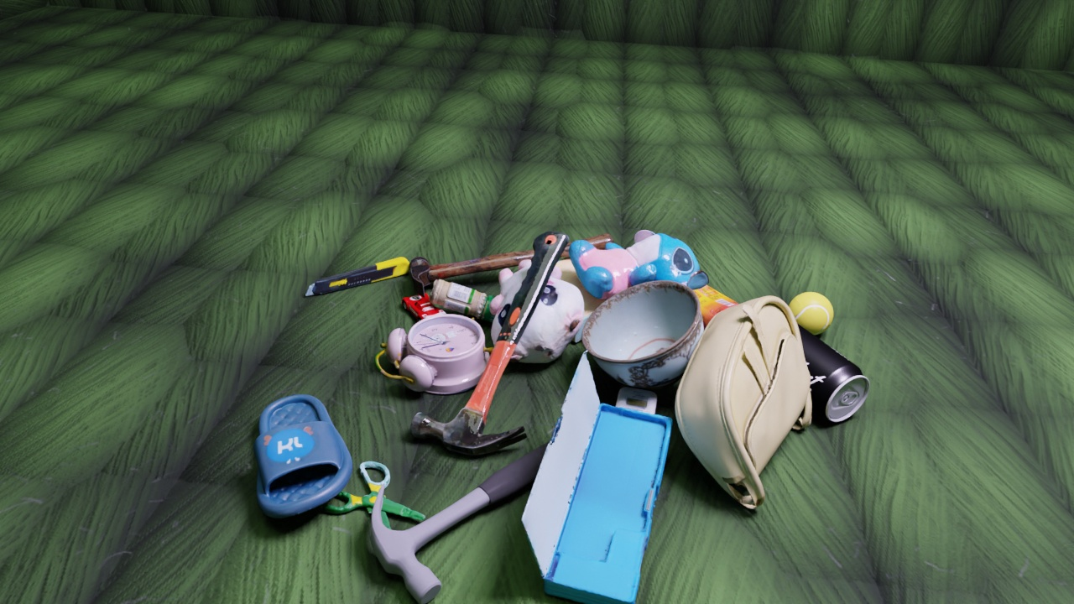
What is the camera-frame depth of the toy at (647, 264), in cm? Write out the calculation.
Edge pixels: (574, 269), (695, 256)
Physical size across the view ≈ 17.8 cm
Size in the image = √((695 − 574)² + (269 − 256)²) = 122 px
Focal length ≈ 770 px
Distance = focal length × physical size / size in the image = 770 × 17.8 / 122 = 112.3 cm
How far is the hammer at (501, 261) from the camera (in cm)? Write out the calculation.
Edge pixels: (414, 282), (610, 234)
Physical size across the view ≈ 32.1 cm
Size in the image = √((610 − 414)² + (282 − 234)²) = 202 px
Distance = focal length × physical size / size in the image = 770 × 32.1 / 202 = 122.4 cm
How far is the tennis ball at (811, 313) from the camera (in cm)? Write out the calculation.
Edge pixels: (801, 292), (822, 333)
Physical size across the view ≈ 6.8 cm
Size in the image = √((822 − 801)² + (333 − 292)²) = 46 px
Distance = focal length × physical size / size in the image = 770 × 6.8 / 46 = 113.8 cm
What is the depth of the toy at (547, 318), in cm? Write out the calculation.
Edge pixels: (530, 260), (530, 362)
Physical size across the view ≈ 14.4 cm
Size in the image = 362 − 260 = 102 px
Distance = focal length × physical size / size in the image = 770 × 14.4 / 102 = 108.7 cm
